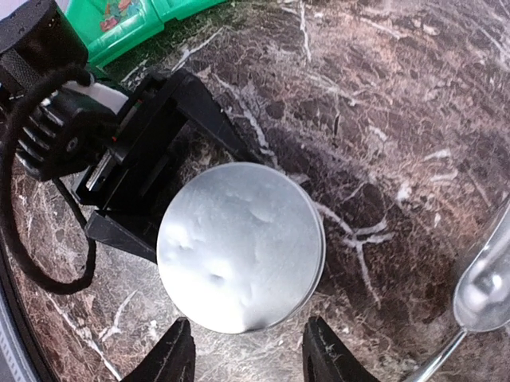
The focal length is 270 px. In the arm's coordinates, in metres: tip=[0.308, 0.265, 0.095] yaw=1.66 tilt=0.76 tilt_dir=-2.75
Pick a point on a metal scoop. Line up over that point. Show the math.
Metal scoop: at (473, 304)
Spot straight below the gripper: (259, 321)
Offset right in the image ≈ 0.124 m
Offset up in the image ≈ -0.011 m (measured parallel to the ground, though from here the point appears above the landing spot)
Image right, in the arm's axes = (cos(yaw), sin(yaw)) = (cos(1.66), sin(1.66)) = (-0.089, 0.996)
Image up, in the arm's axes = (-sin(yaw), cos(yaw)) = (-0.996, -0.089)
Move = offset right × image right + offset up × image up = 0.124 × (-0.089, 0.996) + (-0.011) × (-0.996, -0.089) = (0.000, 0.124) m
New position = tip + move = (0.308, 0.265) + (0.000, 0.124) = (0.308, 0.389) m
Length of the move = √(0.000² + 0.124²) = 0.124 m
Already lined up (within 0.02 m)? 0.124 ≥ 0.02, so no
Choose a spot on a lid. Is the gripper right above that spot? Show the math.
Lid: at (241, 242)
Spot straight below the gripper: (259, 321)
Offset right in the image ≈ -0.008 m
Offset up in the image ≈ 0.036 m
Image right, in the arm's axes = (cos(yaw), sin(yaw)) = (cos(1.66), sin(1.66)) = (-0.089, 0.996)
Image up, in the arm's axes = (-sin(yaw), cos(yaw)) = (-0.996, -0.089)
Move = offset right × image right + offset up × image up = -0.008 × (-0.089, 0.996) + 0.036 × (-0.996, -0.089) = (-0.035, -0.011) m
New position = tip + move = (0.308, 0.265) + (-0.035, -0.011) = (0.273, 0.254) m
Length of the move = √((-0.035)² + (-0.011)²) = 0.037 m
Lined up (within 0.02 m)? 0.037 ≥ 0.02, so no
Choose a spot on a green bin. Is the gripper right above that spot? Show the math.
Green bin: at (117, 17)
Spot straight below the gripper: (259, 321)
Offset right in the image ≈ -0.213 m
Offset up in the image ≈ 0.350 m
Image right, in the arm's axes = (cos(yaw), sin(yaw)) = (cos(1.66), sin(1.66)) = (-0.089, 0.996)
Image up, in the arm's axes = (-sin(yaw), cos(yaw)) = (-0.996, -0.089)
Move = offset right × image right + offset up × image up = -0.213 × (-0.089, 0.996) + 0.350 × (-0.996, -0.089) = (-0.330, -0.243) m
New position = tip + move = (0.308, 0.265) + (-0.330, -0.243) = (-0.022, 0.022) m
Length of the move = √((-0.330)² + (-0.243)²) = 0.410 m
Lined up (within 0.02 m)? 0.410 ≥ 0.02, so no
